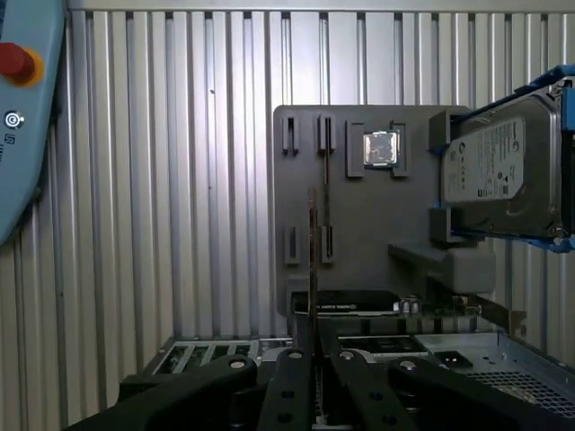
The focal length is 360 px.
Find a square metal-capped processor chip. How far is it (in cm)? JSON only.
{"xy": [380, 144], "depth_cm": 35.2}
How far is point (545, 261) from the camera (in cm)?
38.3
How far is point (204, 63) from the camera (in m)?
0.36
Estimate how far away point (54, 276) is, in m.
0.36
